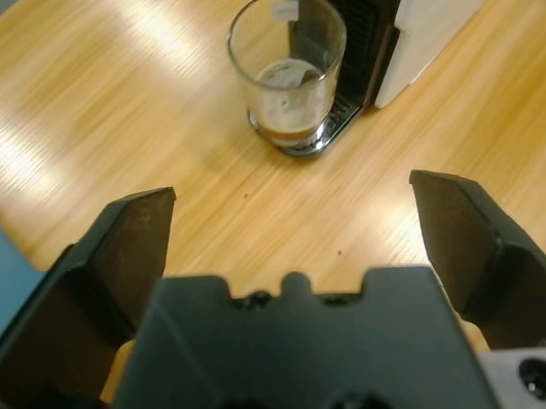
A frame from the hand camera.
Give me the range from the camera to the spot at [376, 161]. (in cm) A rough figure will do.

27

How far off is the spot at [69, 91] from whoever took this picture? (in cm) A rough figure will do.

32

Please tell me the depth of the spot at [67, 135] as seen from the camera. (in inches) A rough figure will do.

12

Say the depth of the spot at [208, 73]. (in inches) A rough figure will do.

12

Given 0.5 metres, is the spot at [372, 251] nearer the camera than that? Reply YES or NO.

YES

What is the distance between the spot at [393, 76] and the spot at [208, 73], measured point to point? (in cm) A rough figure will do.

18

